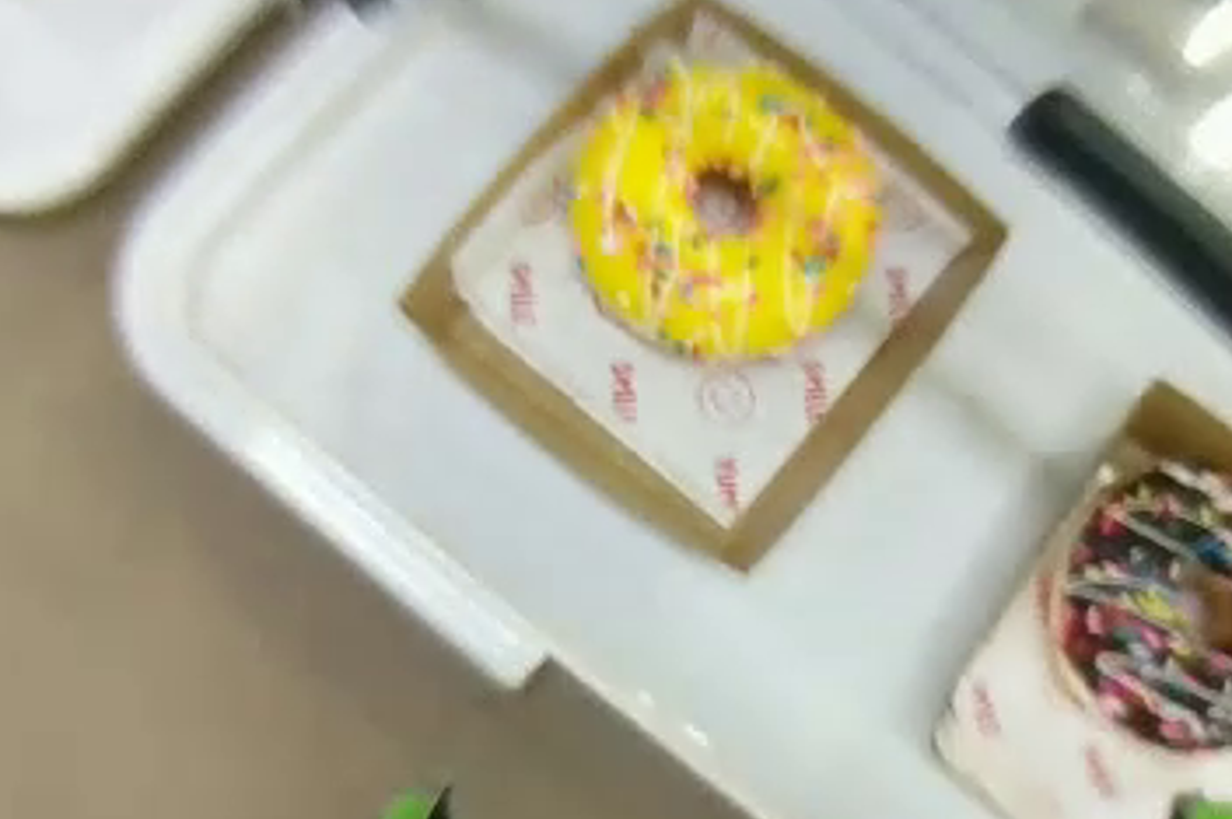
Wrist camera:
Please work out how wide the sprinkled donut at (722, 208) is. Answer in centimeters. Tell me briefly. 9.2 centimetres
